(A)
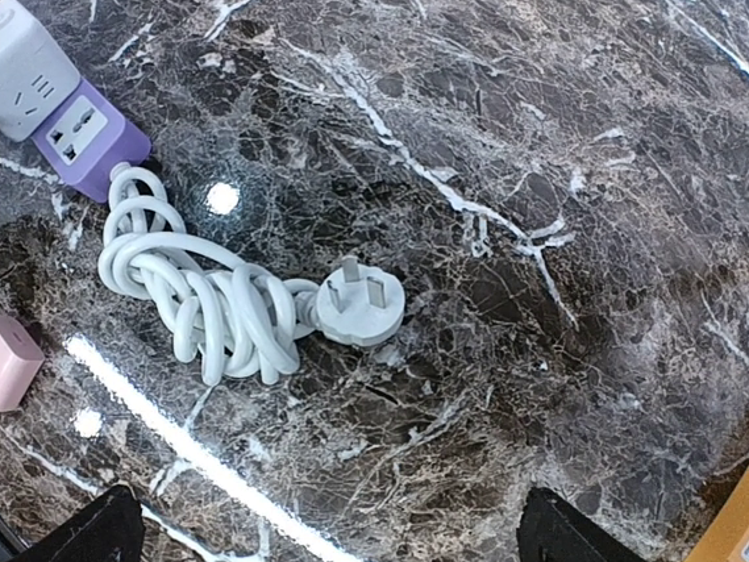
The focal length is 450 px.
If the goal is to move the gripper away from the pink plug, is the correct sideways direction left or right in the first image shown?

right

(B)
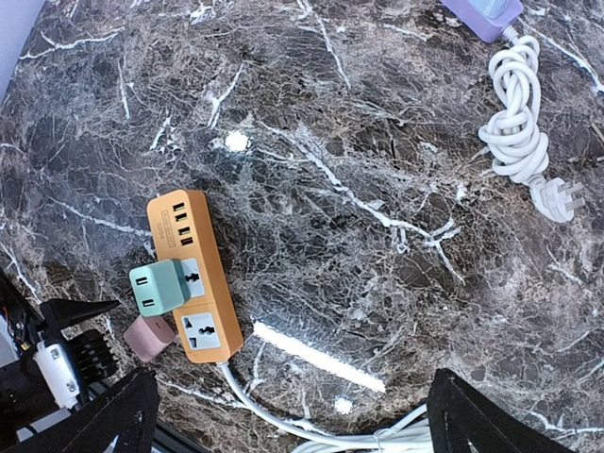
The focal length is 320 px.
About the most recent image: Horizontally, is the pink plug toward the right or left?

left

